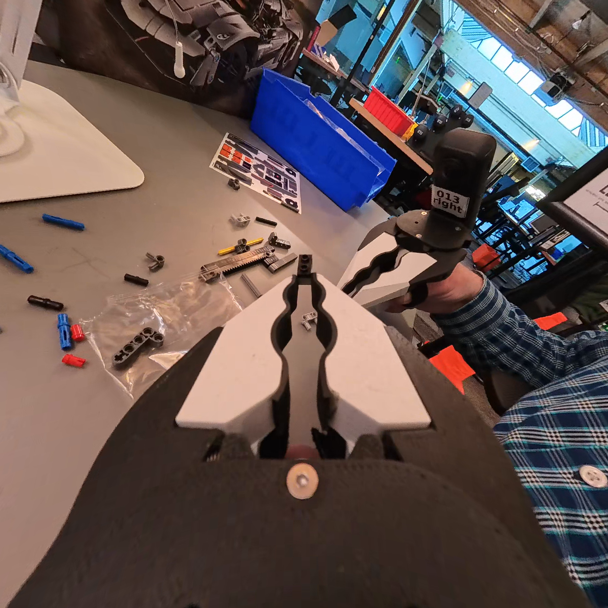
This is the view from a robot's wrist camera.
farther of the point at (374, 193) and the point at (507, 490): The point at (374, 193).
farther of the point at (193, 19) and the point at (32, 527): The point at (193, 19).
farther of the point at (362, 434) and the point at (178, 338): The point at (178, 338).
camera depth of the point at (489, 414): 1708 millimeters.
d(the point at (374, 193), the point at (178, 338)): 550 millimeters.
